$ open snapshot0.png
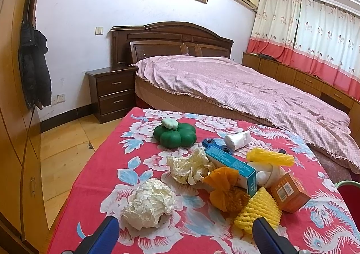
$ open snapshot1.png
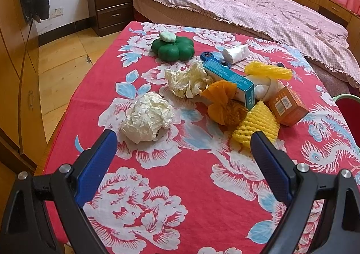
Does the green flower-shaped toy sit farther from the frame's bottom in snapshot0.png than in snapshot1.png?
no
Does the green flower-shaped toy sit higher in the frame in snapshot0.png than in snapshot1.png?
no
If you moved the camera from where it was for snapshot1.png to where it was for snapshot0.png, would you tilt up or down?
up
